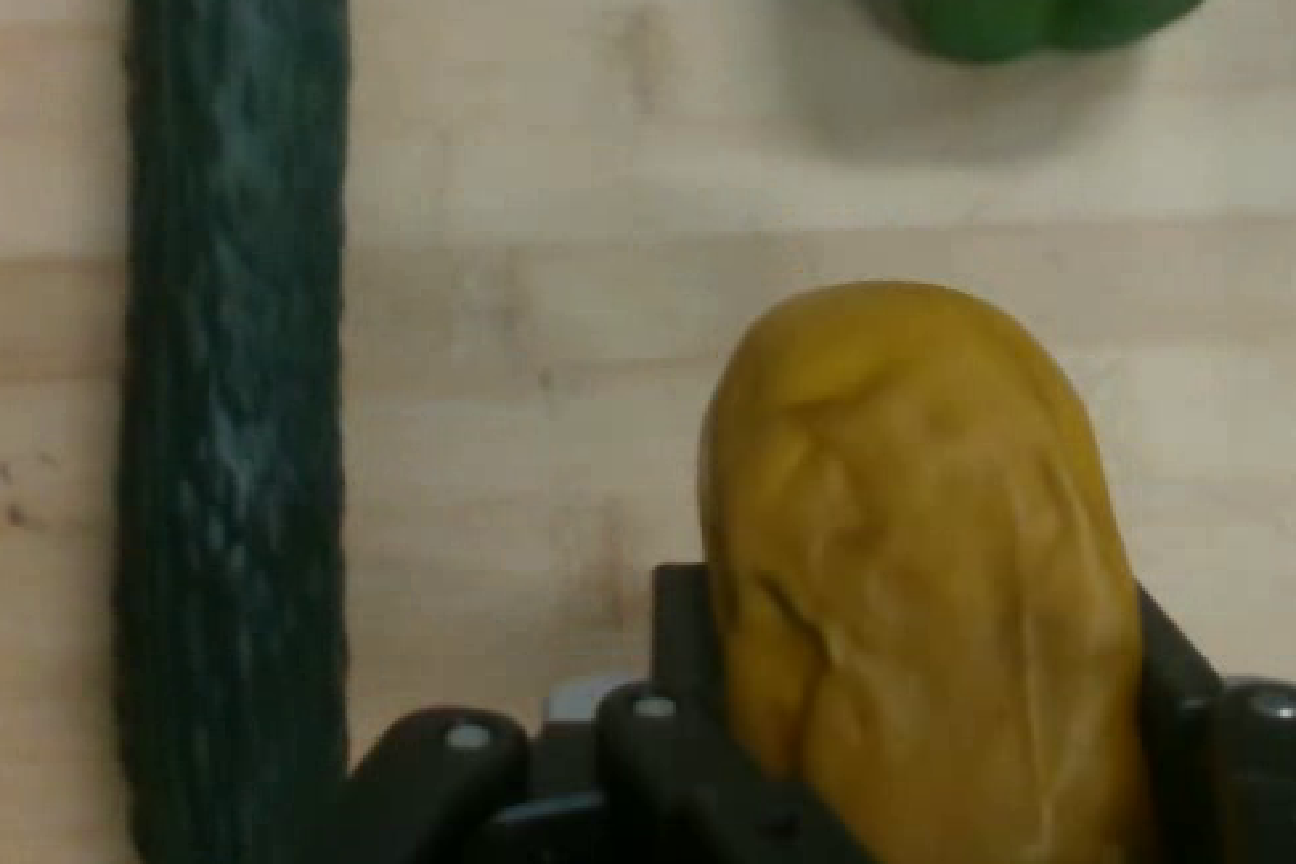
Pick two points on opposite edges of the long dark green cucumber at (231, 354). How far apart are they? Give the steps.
Physical size ~ 3.4 cm
Edges: (126, 354), (341, 355)
Size in the image = sqrt((341 - 126)**2 + (355 - 354)**2) = 215 px
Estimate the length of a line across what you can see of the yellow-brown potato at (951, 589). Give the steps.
Physical size ~ 4.0 cm
Edges: (715, 608), (1133, 576)
Size in the image = sqrt((1133 - 715)**2 + (608 - 576)**2) = 419 px
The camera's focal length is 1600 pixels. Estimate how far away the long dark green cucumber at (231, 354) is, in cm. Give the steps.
Depth = focal length * physical size / size in the image = 1600 * 3.4 / 215 = 25.3 cm
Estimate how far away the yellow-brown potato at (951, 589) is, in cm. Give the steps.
Depth = focal length * physical size / size in the image = 1600 * 4.0 / 419 = 15.3 cm
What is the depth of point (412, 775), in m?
0.126
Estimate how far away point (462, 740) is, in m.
0.131
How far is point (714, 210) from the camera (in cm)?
29.2
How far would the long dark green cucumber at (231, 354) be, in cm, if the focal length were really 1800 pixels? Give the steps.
Depth = focal length * physical size / size in the image = 1800 * 3.4 / 215 = 28.5 cm
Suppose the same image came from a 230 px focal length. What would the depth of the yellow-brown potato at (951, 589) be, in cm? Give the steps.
Depth = focal length * physical size / size in the image = 230 * 4.0 / 419 = 2.2 cm
